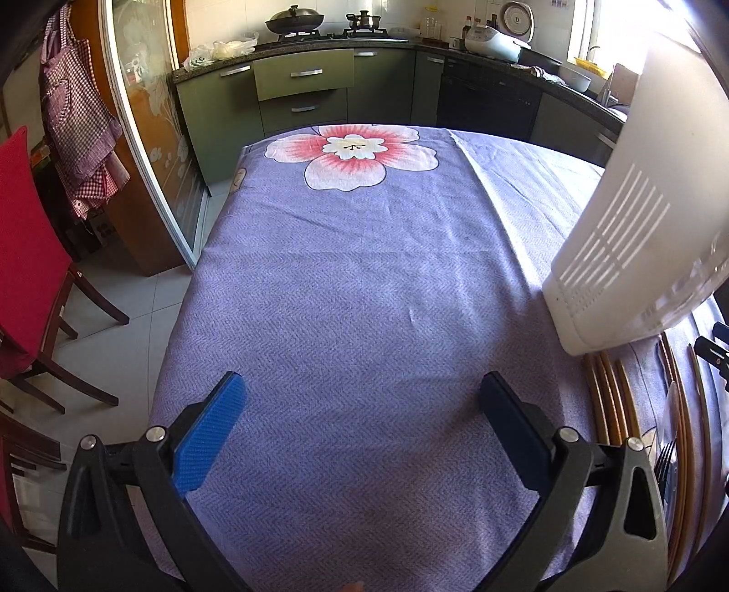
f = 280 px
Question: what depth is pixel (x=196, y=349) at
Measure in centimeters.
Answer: 12.2 centimeters.

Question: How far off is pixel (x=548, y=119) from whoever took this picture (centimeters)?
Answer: 62.4 centimeters.

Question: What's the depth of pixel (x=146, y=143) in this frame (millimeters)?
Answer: 667 millimeters.

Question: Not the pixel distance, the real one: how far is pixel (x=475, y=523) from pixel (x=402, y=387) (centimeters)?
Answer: 6.8 centimeters.

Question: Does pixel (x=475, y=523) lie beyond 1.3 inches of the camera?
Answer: Yes.

